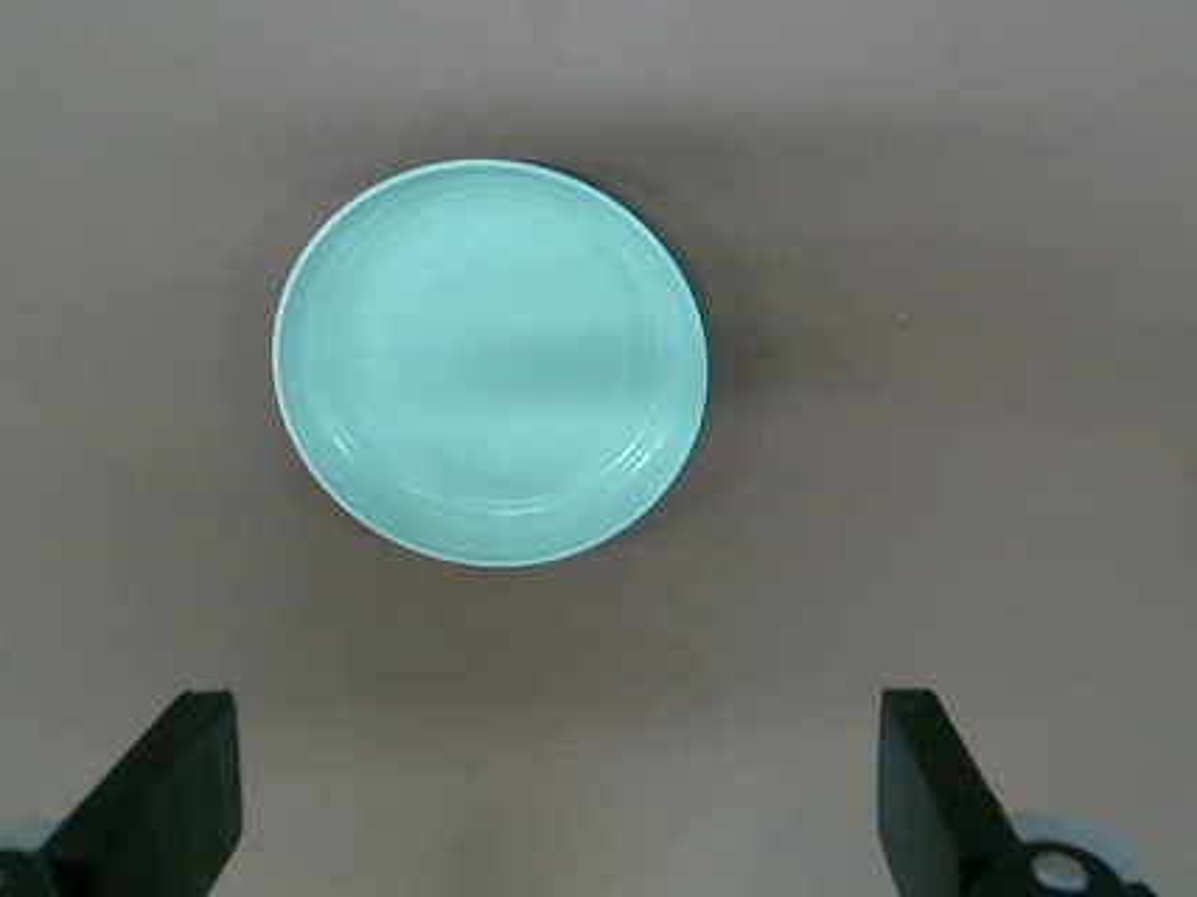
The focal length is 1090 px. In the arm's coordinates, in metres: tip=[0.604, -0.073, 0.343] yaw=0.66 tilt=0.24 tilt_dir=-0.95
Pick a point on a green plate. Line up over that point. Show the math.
Green plate: at (489, 363)
Going straight down, the gripper lands at: (612, 205)
Gap right in the picture ≈ -0.061 m
Gap up in the picture ≈ -0.080 m
Picture right, in the arm's axes = (cos(yaw), sin(yaw)) = (cos(0.66), sin(0.66)) = (0.790, 0.613)
Picture up, in the arm's axes = (-sin(yaw), cos(yaw)) = (-0.613, 0.790)
Move = gap right × picture right + gap up × picture up = -0.061 × (0.790, 0.613) + (-0.080) × (-0.613, 0.790) = (0.001, -0.101) m
Target = tip + move = (0.604, -0.073) + (0.001, -0.101) = (0.605, -0.174) m
Length of the move = √(0.001² + (-0.101)²) = 0.101 m
Lined up before moving (within 0.02 m)? 0.101 ≥ 0.02, so no
